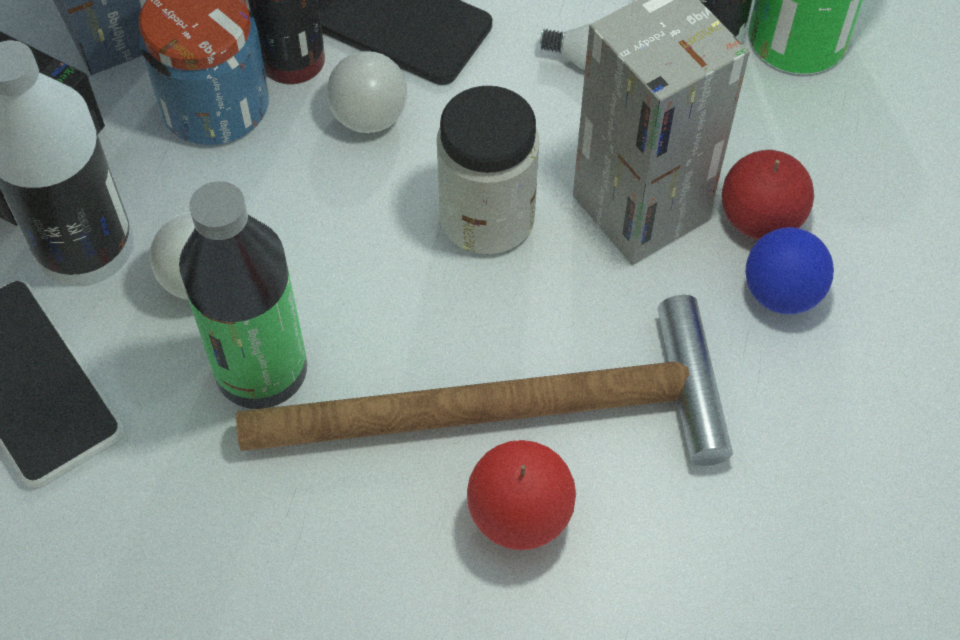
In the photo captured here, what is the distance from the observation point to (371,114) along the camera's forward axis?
102.3 cm

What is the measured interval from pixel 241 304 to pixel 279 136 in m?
0.25

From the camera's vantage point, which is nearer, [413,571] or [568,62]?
[413,571]

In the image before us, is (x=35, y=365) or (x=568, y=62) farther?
(x=568, y=62)

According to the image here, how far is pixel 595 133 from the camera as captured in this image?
0.95 metres

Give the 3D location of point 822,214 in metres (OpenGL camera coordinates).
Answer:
(0.237, 0.073, -1.027)

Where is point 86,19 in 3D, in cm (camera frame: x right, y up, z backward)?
(-27.6, 21.1, -104.1)

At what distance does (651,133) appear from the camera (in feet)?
2.89

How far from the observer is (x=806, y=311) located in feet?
3.24

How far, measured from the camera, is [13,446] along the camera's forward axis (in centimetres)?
92.9

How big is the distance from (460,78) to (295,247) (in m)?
0.18

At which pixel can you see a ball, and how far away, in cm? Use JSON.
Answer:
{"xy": [789, 270], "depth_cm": 94.3}

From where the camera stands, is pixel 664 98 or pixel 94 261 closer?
pixel 664 98

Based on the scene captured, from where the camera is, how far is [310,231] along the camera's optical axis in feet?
3.35

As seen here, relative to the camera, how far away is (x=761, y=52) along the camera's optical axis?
108.7 cm

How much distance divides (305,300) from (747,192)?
30.2 cm

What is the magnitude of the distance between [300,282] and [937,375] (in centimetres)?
42.4

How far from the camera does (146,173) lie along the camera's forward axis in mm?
1044
